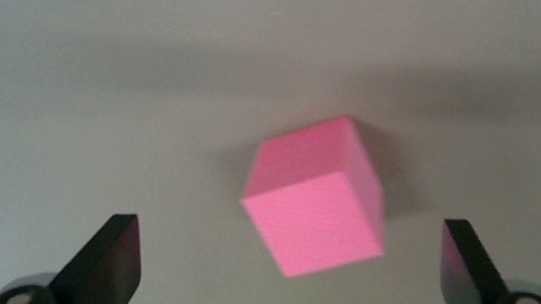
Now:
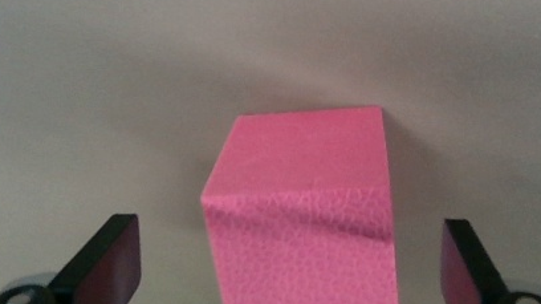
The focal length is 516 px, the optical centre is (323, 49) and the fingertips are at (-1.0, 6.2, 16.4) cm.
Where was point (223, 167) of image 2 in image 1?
[252, 179]
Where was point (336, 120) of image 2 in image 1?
[320, 132]
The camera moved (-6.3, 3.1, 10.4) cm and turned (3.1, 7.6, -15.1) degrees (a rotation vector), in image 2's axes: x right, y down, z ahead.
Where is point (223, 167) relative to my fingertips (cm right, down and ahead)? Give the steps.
Same point in image 1: (252, 179)
Lens distortion: small
Corrected for the turn = (252, 179) rotated by (-3.1, -7.6, 15.1) degrees = (143, 180)
Disparity in x = 143 - 223 = -80 px
Pixels from centre = 143 - 323 = -180 px
Depth = (focal length · move right - pixels from centre · move ahead) / disparity = (516 · (-6.3) - (-180) · 10.4) / (-80) = (-3250.8 - (-1872)) / (-80) = -1378.8 / (-80) = 17.2 cm
Right of the camera = (x - centre x) · depth / focal length = (223 - 323) · 17.2 / 516 = -3.3 cm
Down from the camera = (y - centre y) · depth / focal length = (167 - 49) · 17.2 / 516 = 3.9 cm
Offset = (right, down, depth) - fingertips = (-3.3, 3.9, 17.2) - (-1.0, 6.2, 16.4) = (-2.3, -2.3, 0.8) cm
Between the fingers? no
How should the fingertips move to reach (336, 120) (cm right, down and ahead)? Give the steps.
Same point in image 1: (320, 132)
Lens distortion: small
Corrected for the turn = (320, 132) rotated by (-3.1, -7.6, 15.1) degrees = (226, 149)
Disparity in x = 226 - 336 = -110 px
Pixels from centre = 226 - 323 = -97 px
Depth = (focal length · move right - pixels from centre · move ahead) / disparity = (516 · (-6.3) - (-97) · 10.4) / (-110) = (-3250.8 - (-1008.8)) / (-110) = -2242 / (-110) = 20.4 cm
Right of the camera = (x - centre x) · depth / focal length = (336 - 323) · 20.4 / 516 = 0.5 cm
Down from the camera = (y - centre y) · depth / focal length = (120 - 49) · 20.4 / 516 = 2.8 cm
Offset = (right, down, depth) - fingertips = (0.5, 2.8, 20.4) - (-1.0, 6.2, 16.4) = (1.5, -3.4, 4.0) cm
Between the fingers? no
